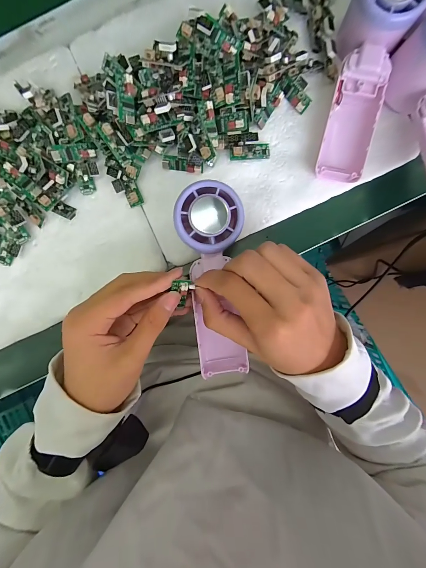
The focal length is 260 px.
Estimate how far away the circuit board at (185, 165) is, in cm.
25.4
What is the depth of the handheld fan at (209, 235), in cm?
22.9
